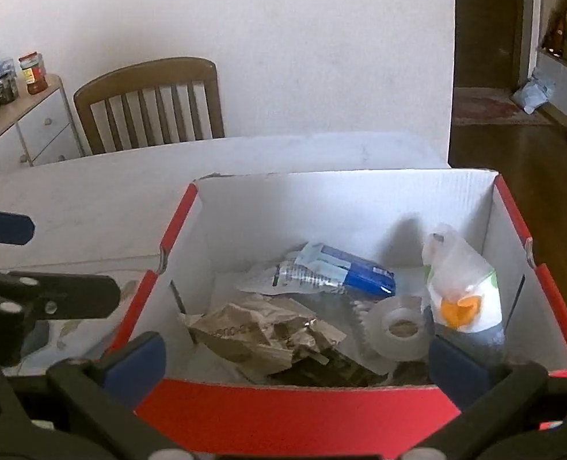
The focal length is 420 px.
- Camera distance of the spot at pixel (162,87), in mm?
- 1115mm.
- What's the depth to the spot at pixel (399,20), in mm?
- 1029mm.
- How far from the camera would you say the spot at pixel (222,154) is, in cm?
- 60.7cm.
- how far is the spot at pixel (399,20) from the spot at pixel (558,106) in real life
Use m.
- 1.693m.
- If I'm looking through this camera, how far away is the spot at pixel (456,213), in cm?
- 33.4cm.
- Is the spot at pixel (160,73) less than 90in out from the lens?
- Yes.
